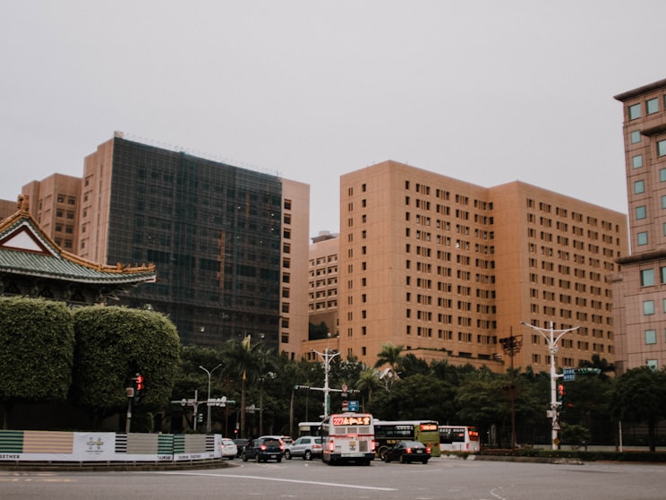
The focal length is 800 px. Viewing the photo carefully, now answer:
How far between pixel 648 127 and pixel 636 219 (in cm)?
900

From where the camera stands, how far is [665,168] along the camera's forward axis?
78.1m

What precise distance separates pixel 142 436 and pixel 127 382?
6.19m

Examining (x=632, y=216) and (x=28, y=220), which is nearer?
(x=28, y=220)

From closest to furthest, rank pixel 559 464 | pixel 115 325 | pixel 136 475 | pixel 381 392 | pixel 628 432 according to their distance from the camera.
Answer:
pixel 136 475
pixel 115 325
pixel 559 464
pixel 628 432
pixel 381 392

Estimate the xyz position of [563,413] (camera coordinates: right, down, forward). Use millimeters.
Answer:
(19415, 13838, 68832)

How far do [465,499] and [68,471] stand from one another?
17252 mm

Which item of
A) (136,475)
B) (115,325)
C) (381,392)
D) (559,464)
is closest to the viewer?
(136,475)

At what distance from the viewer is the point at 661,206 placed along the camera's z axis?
77.9m

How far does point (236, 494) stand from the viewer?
2018 centimetres

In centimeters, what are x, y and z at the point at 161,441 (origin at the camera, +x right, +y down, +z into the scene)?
(-752, 839, 3448)

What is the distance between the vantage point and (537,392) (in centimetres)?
7628

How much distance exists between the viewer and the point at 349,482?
1042 inches

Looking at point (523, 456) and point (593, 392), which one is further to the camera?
point (593, 392)

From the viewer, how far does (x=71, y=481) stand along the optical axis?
23495mm

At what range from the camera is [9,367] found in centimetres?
3565

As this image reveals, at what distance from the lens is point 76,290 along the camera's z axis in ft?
150

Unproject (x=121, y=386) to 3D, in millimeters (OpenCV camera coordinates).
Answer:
(-10545, 6805, 39057)

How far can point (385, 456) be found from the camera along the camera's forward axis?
155ft

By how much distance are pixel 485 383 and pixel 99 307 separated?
40.5 meters

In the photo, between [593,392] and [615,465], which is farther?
[593,392]

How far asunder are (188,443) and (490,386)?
3959 centimetres

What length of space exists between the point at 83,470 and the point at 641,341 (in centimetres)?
5989
